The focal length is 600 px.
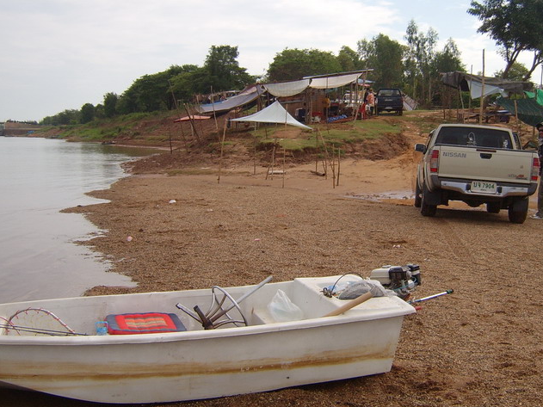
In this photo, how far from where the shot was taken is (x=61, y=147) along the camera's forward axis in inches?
2380

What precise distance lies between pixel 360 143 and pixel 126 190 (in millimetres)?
10553

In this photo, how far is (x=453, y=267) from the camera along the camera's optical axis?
784 cm

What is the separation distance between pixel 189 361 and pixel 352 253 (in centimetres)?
496

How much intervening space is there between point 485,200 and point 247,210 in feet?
16.1

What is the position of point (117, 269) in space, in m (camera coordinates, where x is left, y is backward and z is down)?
(2.17, -8.32, 0.93)

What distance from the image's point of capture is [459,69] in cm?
4797

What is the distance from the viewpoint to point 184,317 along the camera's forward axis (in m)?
5.03

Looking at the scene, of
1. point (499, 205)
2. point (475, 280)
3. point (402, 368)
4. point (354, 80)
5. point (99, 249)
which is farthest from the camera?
point (354, 80)

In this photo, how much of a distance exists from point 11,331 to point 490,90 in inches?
950

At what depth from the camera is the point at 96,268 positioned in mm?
8527

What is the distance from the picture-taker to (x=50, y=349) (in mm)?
3789

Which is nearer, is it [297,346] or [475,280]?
[297,346]

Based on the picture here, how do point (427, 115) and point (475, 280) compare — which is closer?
point (475, 280)

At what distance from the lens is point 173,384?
13.2 ft

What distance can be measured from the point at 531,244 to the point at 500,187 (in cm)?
157

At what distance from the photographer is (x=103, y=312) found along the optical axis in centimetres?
486

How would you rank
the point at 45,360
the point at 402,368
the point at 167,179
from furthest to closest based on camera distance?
the point at 167,179
the point at 402,368
the point at 45,360

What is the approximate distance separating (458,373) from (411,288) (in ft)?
2.65

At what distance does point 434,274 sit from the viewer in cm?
745

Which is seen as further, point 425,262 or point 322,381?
point 425,262

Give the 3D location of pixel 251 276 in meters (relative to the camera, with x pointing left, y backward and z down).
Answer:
(0.25, -7.43, 0.92)

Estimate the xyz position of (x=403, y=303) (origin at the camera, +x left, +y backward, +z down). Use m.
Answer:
(-0.98, -4.44, 0.74)
